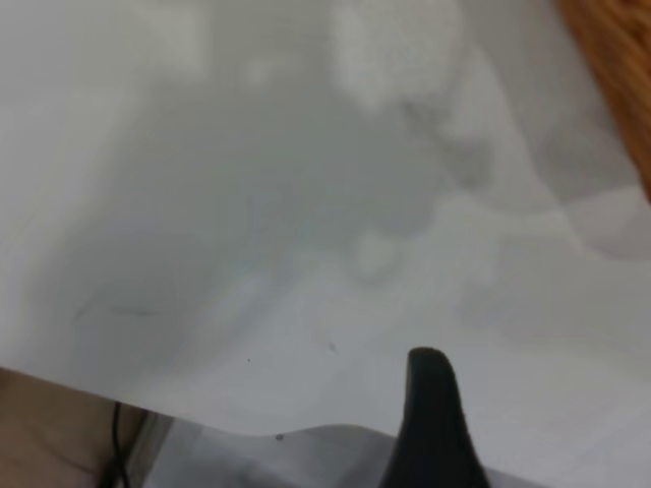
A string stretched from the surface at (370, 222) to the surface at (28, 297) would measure 14 cm.
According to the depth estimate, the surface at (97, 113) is 22 cm from the camera.
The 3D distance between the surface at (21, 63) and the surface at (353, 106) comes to 12 cm.
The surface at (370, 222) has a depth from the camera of 26 cm.
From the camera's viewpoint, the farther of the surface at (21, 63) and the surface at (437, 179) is the surface at (437, 179).
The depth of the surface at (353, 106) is 24 cm.
